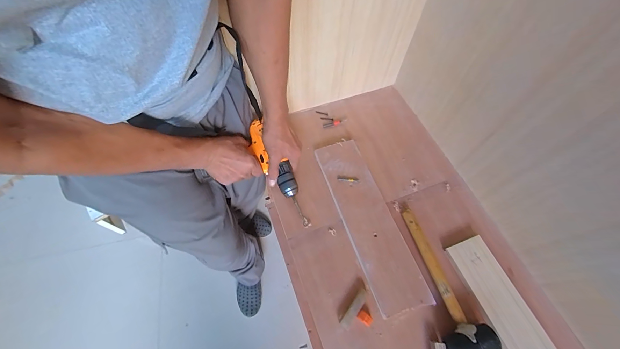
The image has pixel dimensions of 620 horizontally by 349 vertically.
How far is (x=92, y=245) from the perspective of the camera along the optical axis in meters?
1.342

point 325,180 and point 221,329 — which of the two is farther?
point 221,329

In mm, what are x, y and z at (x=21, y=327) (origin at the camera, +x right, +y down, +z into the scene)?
(-1215, 646, 1100)

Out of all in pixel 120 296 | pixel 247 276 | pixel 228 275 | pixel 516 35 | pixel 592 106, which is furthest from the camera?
pixel 120 296

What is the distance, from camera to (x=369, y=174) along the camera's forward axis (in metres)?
0.605

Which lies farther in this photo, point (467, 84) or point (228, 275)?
point (228, 275)

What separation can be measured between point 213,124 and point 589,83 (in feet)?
1.908

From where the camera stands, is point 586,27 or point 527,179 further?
point 527,179

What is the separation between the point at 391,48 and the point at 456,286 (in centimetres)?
55.5

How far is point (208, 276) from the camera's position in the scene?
1134 millimetres

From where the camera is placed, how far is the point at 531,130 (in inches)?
17.56

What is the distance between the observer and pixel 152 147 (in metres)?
0.400

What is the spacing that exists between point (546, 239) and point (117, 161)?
28.61 inches

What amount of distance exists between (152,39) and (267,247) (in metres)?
1.019

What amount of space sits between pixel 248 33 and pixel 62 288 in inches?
60.73

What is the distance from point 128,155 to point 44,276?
138.0 centimetres

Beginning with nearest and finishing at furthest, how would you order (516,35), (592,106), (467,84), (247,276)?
(592,106), (516,35), (467,84), (247,276)

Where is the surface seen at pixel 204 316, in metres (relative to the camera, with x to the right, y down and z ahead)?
(-0.430, 0.578, 1.064)

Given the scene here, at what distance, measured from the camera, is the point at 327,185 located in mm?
606

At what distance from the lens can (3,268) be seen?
1.148 meters

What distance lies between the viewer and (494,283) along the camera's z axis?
0.495 meters

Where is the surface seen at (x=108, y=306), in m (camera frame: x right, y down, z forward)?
(-0.960, 0.630, 1.245)

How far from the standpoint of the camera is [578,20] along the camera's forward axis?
33.2 centimetres
